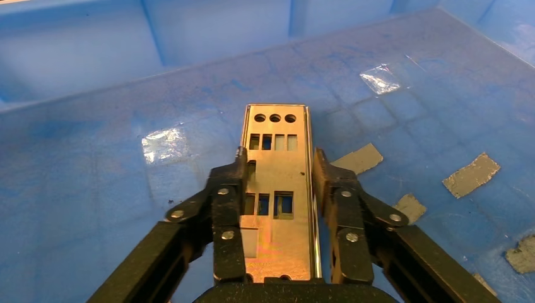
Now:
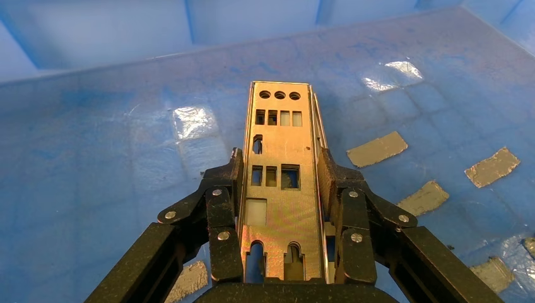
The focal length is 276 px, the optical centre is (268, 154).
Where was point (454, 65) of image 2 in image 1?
[431, 69]
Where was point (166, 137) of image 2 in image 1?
[134, 166]
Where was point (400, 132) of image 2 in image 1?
[375, 144]
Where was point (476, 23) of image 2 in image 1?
[453, 23]
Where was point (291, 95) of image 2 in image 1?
moved
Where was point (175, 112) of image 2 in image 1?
[144, 138]
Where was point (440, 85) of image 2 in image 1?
[417, 91]
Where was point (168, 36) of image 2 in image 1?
[137, 61]
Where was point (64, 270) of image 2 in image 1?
out of view
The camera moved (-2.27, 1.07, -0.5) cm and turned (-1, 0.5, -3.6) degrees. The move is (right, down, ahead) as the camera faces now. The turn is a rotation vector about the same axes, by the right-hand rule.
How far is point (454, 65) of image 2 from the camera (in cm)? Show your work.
In image 1: (431, 69)
Lens distortion: small
Corrected for the turn = (431, 69) rotated by (1, -0.5, 3.6) degrees = (434, 75)
Shift in x = 434 − 454 = -20 px
Pixels from centre = 434 − 268 = 166 px
Depth = (focal length × move right − pixels from centre × move ahead) ÷ shift = (276 × (-2.27) − 166 × (-0.5)) ÷ (-20) = (-626.52 − (-83)) ÷ (-20) = -543.52 ÷ (-20) = 27.2 cm
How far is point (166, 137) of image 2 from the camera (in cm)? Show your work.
In image 1: (134, 166)
Lens distortion: small
Corrected for the turn = (134, 166) rotated by (1, -0.5, 3.6) degrees = (131, 153)
Shift in x = 131 − 166 = -35 px
Pixels from centre = 131 − 268 = -137 px
Depth = (focal length × move right − pixels from centre × move ahead) ÷ shift = (276 × (-2.27) − (-137) × (-0.5)) ÷ (-35) = (-626.52 − 68.5) ÷ (-35) = -695.02 ÷ (-35) = 19.9 cm
